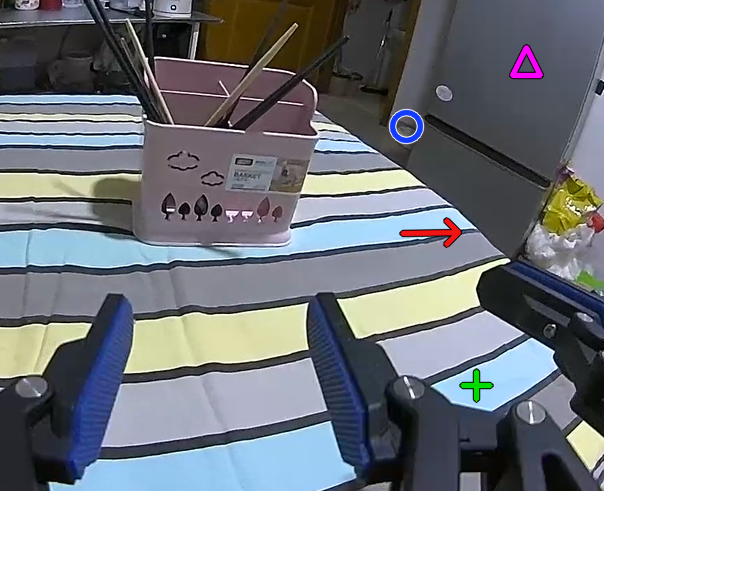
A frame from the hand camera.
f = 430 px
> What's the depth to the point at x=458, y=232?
495 millimetres
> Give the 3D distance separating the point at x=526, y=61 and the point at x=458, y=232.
902 millimetres
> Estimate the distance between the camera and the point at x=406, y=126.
3164 millimetres
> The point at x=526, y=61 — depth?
1066 millimetres
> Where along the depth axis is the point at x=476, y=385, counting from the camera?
315 millimetres
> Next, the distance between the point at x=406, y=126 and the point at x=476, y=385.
3092 millimetres
